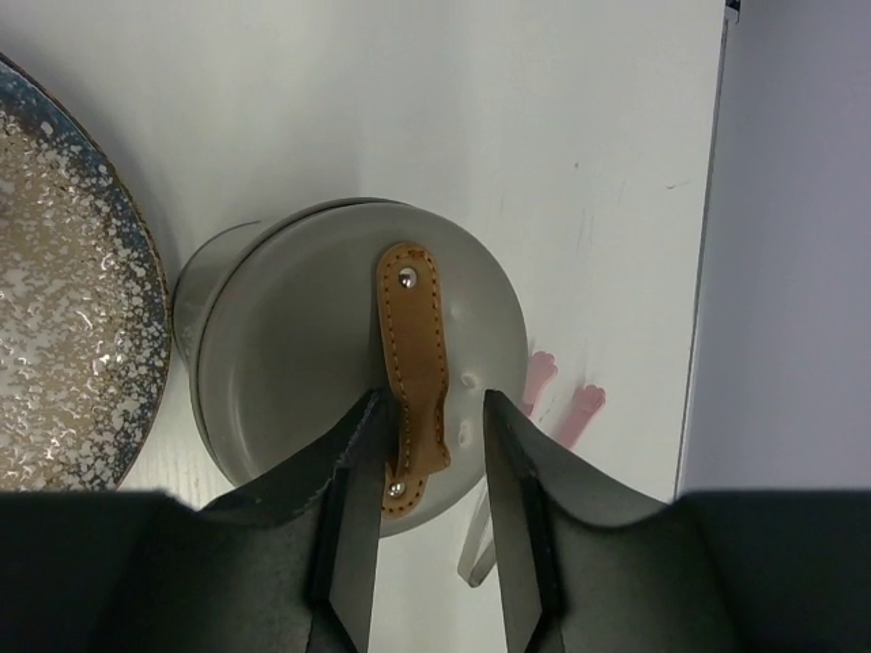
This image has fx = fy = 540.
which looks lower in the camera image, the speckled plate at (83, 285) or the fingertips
The fingertips.

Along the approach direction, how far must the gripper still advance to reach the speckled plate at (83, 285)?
0.099 m.

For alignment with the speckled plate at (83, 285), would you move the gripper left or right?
Left.

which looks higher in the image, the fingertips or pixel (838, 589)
The fingertips.

